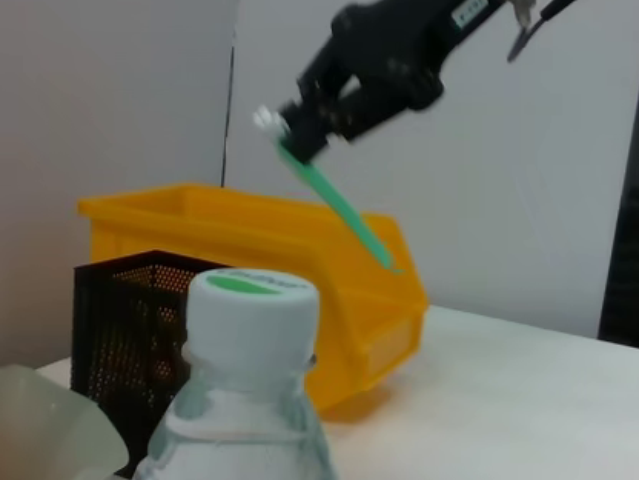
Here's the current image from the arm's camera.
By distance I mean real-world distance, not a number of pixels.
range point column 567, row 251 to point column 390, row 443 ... 39.4cm.
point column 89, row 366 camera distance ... 49.7cm.
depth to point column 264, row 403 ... 21.8cm.
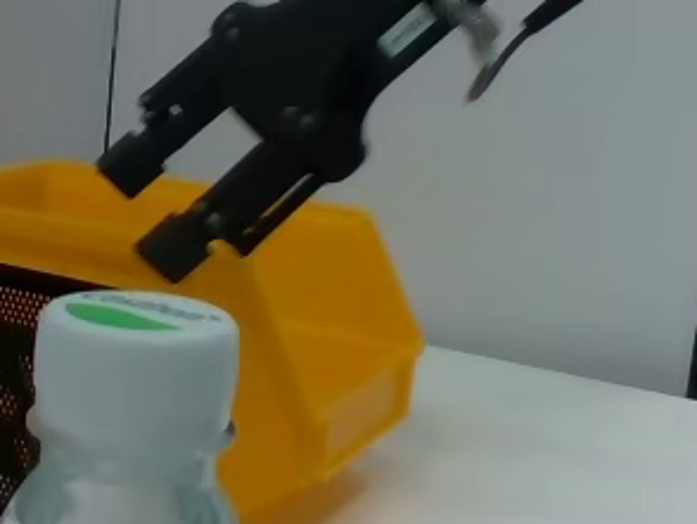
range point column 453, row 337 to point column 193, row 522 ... 73.7cm.
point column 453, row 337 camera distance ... 95.3cm.
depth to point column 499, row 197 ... 92.8cm.
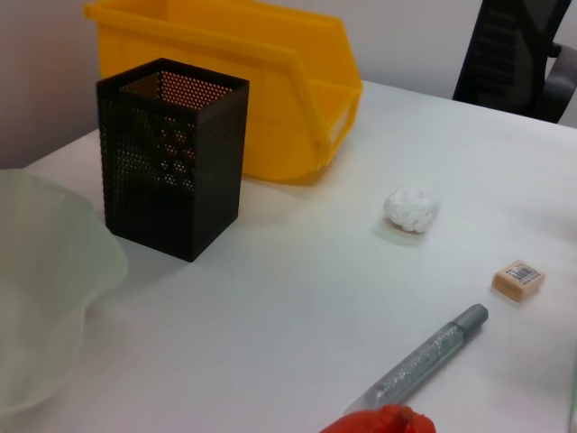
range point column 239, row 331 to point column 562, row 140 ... 51.1cm.
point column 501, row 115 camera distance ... 70.3cm.
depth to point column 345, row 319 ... 34.1cm.
